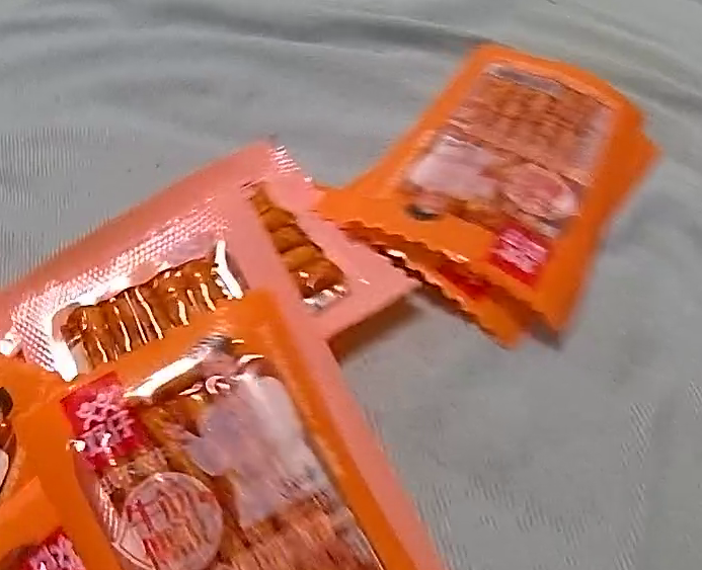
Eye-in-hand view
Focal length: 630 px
Which is nearer in depth, the spot at (331, 207) or the spot at (57, 431)? I'd say the spot at (57, 431).
Which is nearer in depth, the spot at (103, 552) or the spot at (60, 167)? I'd say the spot at (103, 552).
Which is nearer in depth, the spot at (52, 130) or the spot at (576, 424)? I'd say the spot at (576, 424).
